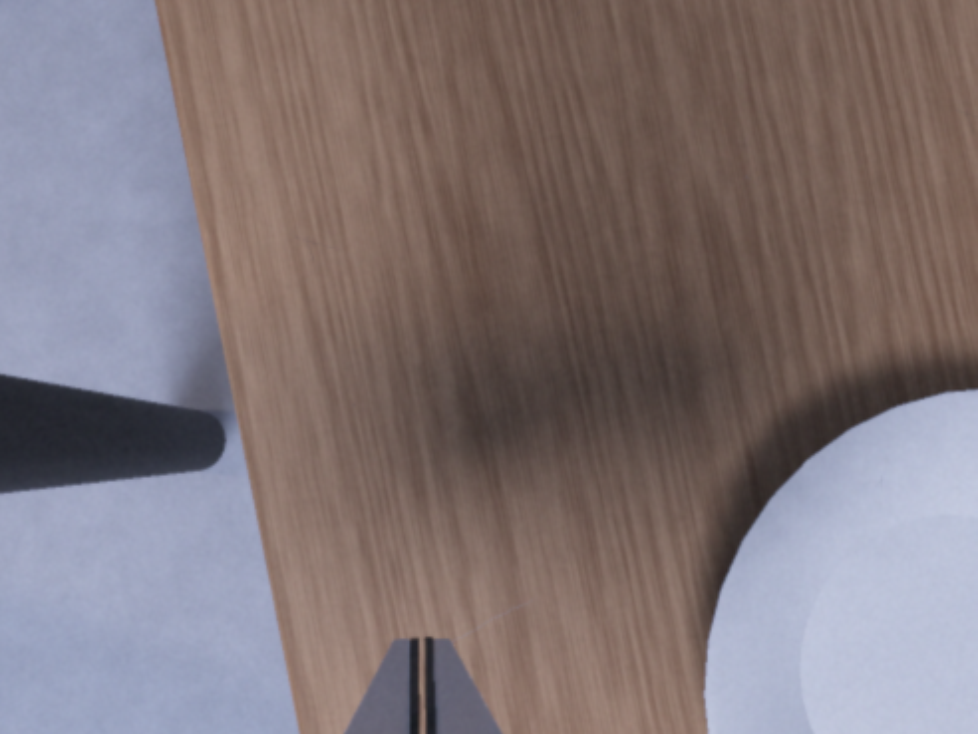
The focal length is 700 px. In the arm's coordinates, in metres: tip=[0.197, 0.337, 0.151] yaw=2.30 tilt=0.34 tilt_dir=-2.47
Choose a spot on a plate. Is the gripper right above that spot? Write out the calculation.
Plate: at (863, 691)
Spot straight below the gripper: (416, 594)
Gap right in the picture ≈ 0.118 m
Gap up in the picture ≈ -0.027 m
Picture right, in the arm's axes = (cos(yaw), sin(yaw)) = (cos(2.30), sin(2.30)) = (-0.666, 0.746)
Picture up, in the arm's axes = (-sin(yaw), cos(yaw)) = (-0.746, -0.666)
Move = gap right × picture right + gap up × picture up = 0.118 × (-0.666, 0.746) + (-0.027) × (-0.746, -0.666) = (-0.058, 0.106) m
Goal = tip + move = (0.197, 0.337) + (-0.058, 0.106) = (0.139, 0.443) m
Distance to move = √((-0.058)² + 0.106²) = 0.121 m
Lined up (within 0.02 m)? 0.121 ≥ 0.02, so no
